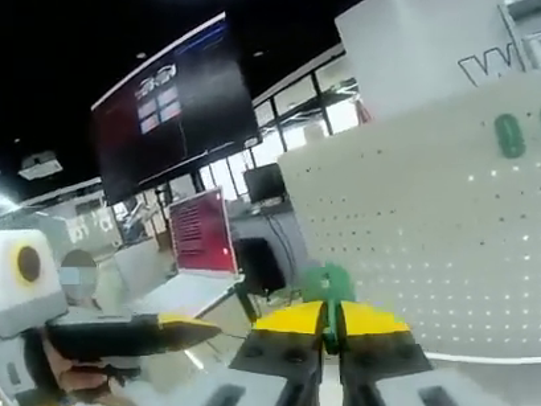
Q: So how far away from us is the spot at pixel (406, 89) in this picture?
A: Approx. 2.30 m.
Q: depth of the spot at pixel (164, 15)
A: Approx. 2.02 m.
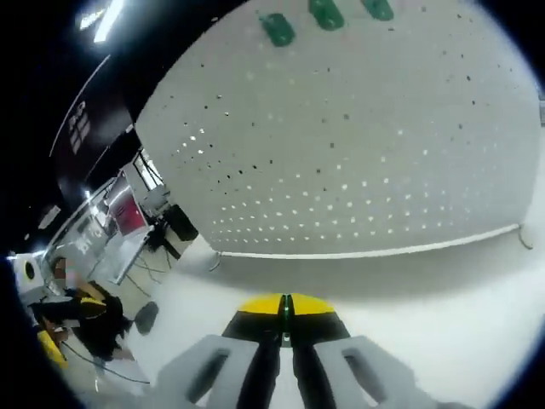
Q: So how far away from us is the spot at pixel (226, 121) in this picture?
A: Approx. 0.20 m.
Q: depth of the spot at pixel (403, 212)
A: Approx. 0.19 m.
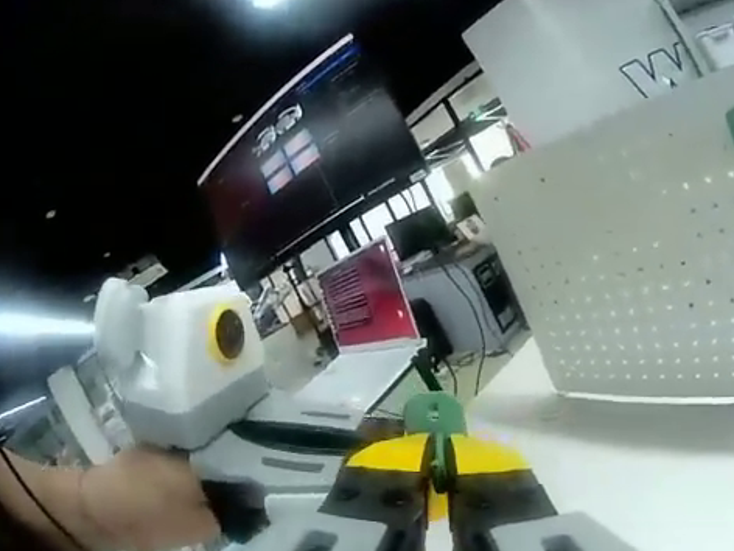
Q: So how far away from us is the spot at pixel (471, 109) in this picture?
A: Approx. 3.50 m.
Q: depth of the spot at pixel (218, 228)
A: Approx. 0.85 m.
